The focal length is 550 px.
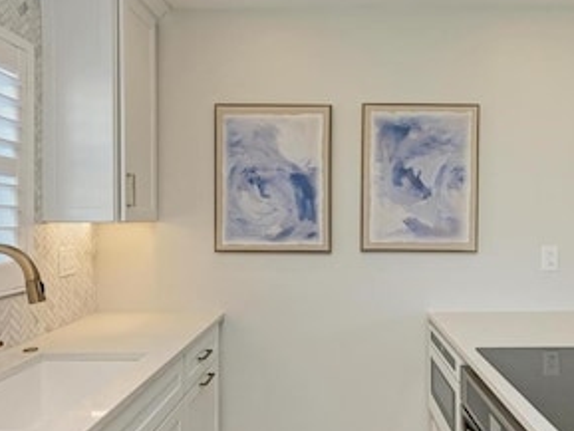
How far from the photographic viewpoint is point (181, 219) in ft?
9.29

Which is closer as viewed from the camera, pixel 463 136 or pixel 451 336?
pixel 451 336

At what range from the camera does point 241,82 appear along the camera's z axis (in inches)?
110

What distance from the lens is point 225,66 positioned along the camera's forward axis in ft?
9.20

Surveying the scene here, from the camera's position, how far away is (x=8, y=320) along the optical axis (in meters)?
2.14

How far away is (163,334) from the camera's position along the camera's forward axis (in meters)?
2.31

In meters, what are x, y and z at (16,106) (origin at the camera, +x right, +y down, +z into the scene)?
(-1.02, -0.42, 2.22)

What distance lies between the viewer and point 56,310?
2.49m

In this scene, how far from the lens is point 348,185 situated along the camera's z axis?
2.74 m

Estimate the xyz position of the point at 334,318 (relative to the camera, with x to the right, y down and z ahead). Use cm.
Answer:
(25, 52, 276)

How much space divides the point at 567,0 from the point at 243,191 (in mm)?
1815

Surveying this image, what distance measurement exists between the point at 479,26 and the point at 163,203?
1815 mm

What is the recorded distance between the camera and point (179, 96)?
2.83 meters

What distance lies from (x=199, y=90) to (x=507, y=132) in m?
1.56

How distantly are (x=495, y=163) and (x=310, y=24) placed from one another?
1159 millimetres

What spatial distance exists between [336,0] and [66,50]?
1.22 metres

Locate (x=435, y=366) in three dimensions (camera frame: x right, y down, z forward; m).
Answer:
(0.70, 0.70, 2.50)

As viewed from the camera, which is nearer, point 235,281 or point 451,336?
point 451,336

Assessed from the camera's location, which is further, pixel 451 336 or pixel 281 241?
pixel 281 241

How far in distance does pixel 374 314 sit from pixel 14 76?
6.14 ft

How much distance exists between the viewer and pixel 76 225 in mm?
2721
